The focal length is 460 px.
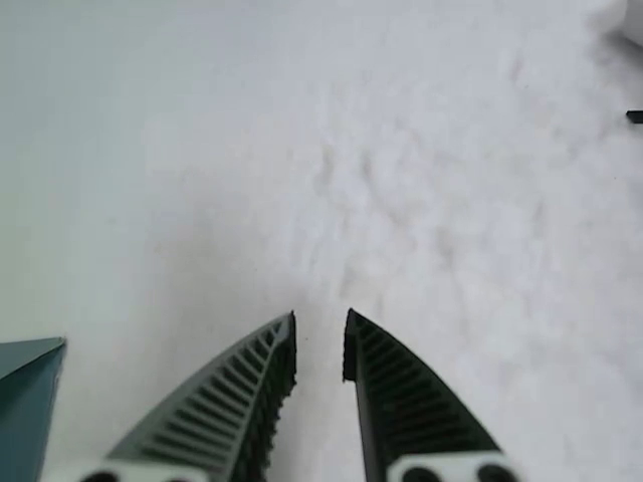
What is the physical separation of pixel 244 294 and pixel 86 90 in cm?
14.2

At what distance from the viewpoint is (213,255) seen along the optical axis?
0.602 feet

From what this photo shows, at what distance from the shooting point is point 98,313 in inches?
7.47

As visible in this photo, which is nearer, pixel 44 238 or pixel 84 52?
pixel 44 238

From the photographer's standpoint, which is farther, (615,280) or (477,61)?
(477,61)

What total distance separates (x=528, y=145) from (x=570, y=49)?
41mm

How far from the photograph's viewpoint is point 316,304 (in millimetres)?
166

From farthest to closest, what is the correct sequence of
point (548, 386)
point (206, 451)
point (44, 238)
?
point (44, 238) → point (548, 386) → point (206, 451)

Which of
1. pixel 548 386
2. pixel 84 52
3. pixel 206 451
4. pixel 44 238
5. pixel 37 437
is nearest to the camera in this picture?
pixel 206 451

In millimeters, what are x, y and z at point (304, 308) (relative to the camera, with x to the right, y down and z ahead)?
(-2, 27, 166)

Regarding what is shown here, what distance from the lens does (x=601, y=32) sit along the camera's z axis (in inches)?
6.59

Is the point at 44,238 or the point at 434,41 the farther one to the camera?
the point at 44,238

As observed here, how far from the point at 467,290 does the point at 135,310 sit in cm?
12.8

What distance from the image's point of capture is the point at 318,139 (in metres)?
0.19

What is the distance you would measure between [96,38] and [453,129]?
19.2cm

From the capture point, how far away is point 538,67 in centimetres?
17.0

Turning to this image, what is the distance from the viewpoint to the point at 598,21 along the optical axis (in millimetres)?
169

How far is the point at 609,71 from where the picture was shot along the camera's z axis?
0.533ft

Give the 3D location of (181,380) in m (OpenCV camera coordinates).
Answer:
(-0.048, 0.054, 0.171)

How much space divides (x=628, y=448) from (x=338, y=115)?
0.484 ft

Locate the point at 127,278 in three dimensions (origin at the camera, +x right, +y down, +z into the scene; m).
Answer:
(-0.077, 0.018, 0.191)

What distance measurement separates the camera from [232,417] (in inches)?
3.46

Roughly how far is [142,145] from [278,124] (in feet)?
0.22
